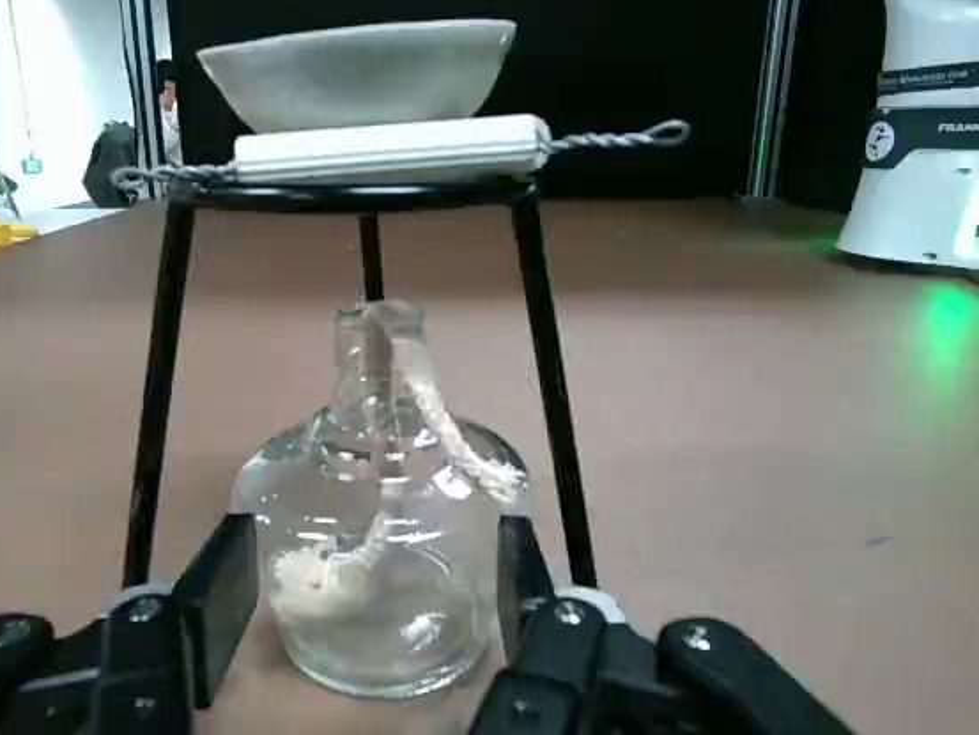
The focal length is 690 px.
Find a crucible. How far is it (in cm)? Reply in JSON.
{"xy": [354, 69], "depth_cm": 11.7}
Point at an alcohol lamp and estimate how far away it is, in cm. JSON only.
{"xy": [377, 532], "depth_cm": 15.4}
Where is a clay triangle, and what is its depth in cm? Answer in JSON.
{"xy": [385, 146], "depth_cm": 11.7}
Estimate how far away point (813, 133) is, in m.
1.171
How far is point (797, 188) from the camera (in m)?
1.222
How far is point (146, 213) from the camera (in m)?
1.121
